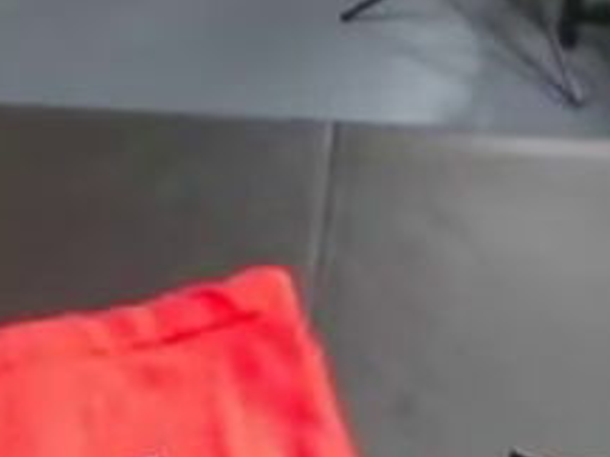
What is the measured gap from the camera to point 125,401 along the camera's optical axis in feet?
0.83

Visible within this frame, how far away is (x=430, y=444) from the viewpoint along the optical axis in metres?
0.24

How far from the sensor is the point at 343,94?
2.00 m

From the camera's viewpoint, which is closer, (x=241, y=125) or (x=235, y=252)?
(x=235, y=252)

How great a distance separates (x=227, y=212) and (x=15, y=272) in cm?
7.4

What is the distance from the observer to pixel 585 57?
6.716ft

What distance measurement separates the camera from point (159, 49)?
220.8cm

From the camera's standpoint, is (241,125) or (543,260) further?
(241,125)

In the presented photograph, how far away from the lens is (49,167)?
0.35m

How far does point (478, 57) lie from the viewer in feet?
6.83

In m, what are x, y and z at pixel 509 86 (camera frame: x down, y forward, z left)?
(-0.299, 1.975, -0.431)

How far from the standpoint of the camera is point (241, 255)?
309 millimetres

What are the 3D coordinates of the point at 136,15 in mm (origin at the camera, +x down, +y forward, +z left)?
(-537, 2367, 425)

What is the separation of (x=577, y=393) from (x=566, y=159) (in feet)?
0.38

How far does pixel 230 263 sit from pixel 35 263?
65 millimetres

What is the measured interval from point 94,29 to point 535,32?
1.06 m

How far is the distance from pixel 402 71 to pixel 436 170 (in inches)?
68.73

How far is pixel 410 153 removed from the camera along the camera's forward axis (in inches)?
13.76

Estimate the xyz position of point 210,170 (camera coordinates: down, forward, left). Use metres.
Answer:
(-0.021, 0.346, 0.035)

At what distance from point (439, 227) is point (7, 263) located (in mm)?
145
